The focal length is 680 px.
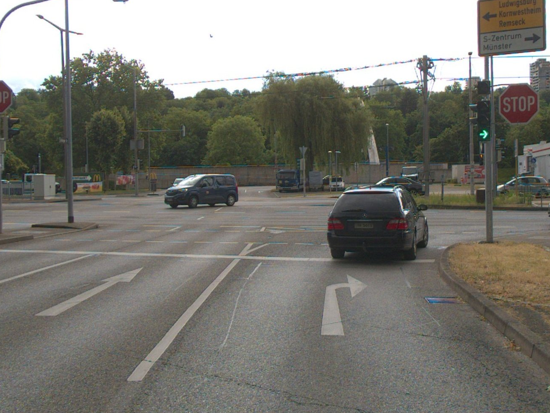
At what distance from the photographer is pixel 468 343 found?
683 cm

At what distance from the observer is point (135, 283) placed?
10804 millimetres

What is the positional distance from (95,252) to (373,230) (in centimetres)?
652

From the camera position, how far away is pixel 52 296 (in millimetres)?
9688

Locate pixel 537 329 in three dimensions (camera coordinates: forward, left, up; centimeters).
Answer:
(753, -292, -130)

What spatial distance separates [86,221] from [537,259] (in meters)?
20.5

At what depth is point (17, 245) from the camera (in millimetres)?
18212

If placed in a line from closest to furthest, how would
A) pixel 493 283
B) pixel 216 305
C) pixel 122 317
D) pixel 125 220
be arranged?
pixel 122 317 → pixel 216 305 → pixel 493 283 → pixel 125 220

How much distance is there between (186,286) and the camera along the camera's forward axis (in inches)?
412

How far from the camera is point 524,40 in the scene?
49.7 feet

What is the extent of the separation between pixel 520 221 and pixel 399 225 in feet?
44.3

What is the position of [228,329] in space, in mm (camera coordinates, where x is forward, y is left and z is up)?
(7484, 509, -1271)

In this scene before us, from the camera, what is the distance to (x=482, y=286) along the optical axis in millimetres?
10088

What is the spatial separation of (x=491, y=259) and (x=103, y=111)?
2580 inches

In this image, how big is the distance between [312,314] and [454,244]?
8389 millimetres

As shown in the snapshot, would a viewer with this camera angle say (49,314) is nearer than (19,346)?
No

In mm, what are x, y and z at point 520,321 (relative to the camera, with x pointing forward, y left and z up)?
(7266, -2633, -1170)

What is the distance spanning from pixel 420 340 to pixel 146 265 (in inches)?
294

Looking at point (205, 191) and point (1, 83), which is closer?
point (1, 83)

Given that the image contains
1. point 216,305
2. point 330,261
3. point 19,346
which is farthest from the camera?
point 330,261

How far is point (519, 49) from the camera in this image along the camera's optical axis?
15.2 m

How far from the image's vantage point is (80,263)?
1373 centimetres

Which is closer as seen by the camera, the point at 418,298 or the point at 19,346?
the point at 19,346
